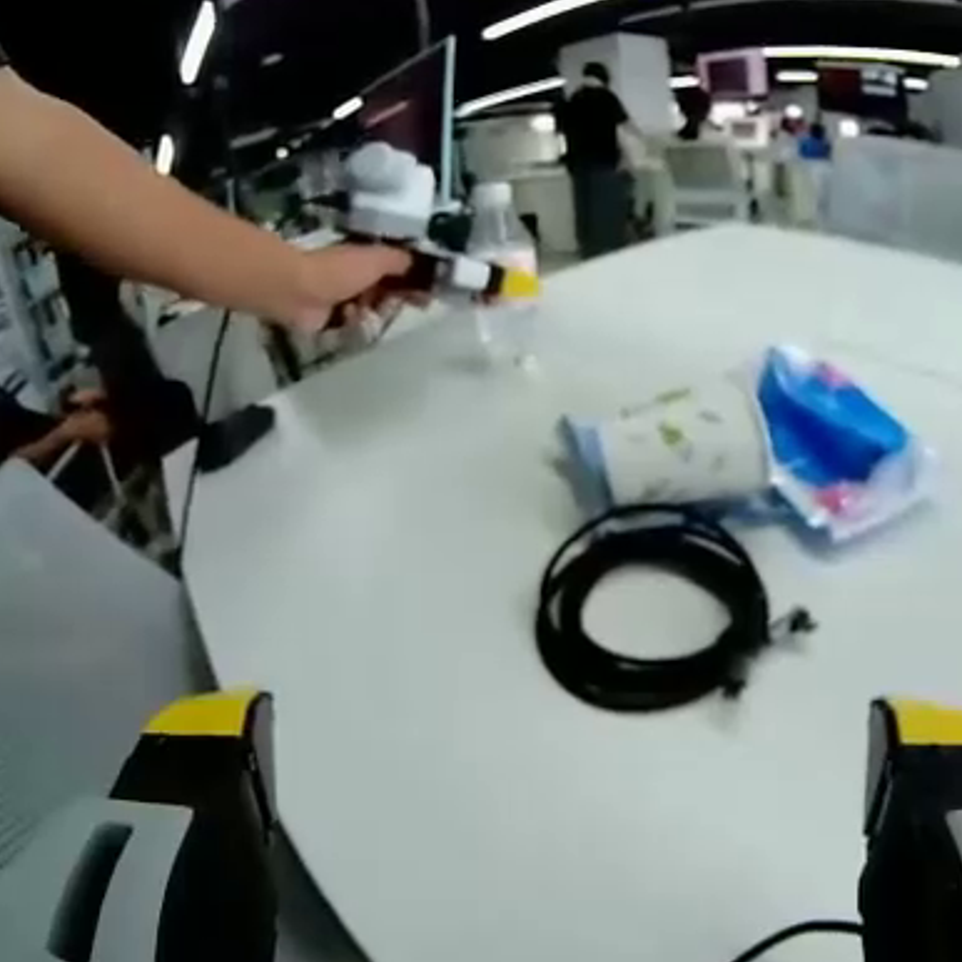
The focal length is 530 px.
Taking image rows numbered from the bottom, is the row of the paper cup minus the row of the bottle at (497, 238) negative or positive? negative
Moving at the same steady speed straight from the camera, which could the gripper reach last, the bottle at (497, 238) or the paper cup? the bottle
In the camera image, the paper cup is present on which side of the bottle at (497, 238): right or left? right
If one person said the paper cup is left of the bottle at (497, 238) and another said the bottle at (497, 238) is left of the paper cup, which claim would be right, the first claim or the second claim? the second claim
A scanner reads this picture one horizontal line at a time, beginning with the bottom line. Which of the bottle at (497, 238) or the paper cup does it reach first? the paper cup
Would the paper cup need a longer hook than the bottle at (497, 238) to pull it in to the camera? no
